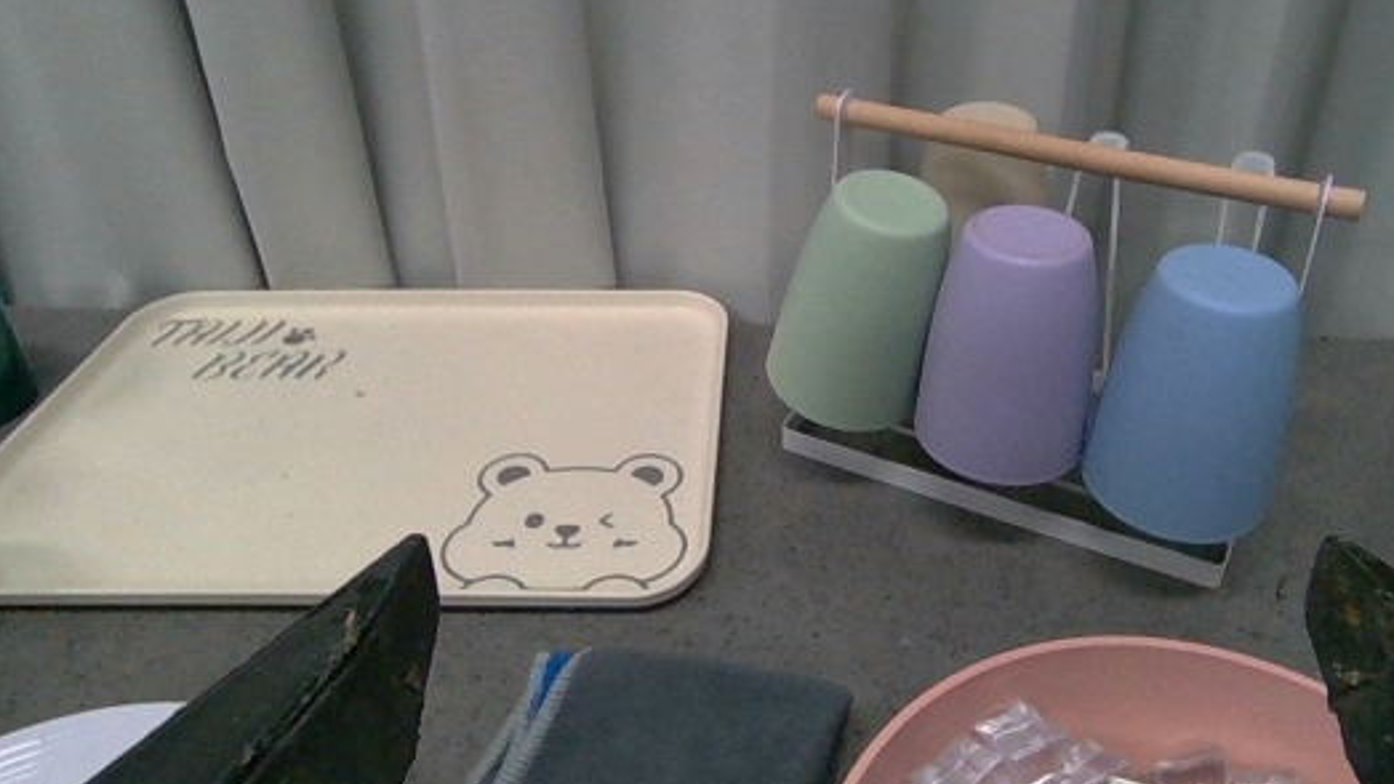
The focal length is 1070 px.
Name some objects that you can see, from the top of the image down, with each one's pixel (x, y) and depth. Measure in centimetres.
beige cup: [968, 180]; 54.2 cm
purple cup: [1011, 348]; 43.6 cm
green cup: [846, 353]; 48.0 cm
blue cup: [1192, 417]; 41.3 cm
cup drying rack: [1064, 510]; 50.6 cm
clear plastic ice cube: [1016, 732]; 32.3 cm

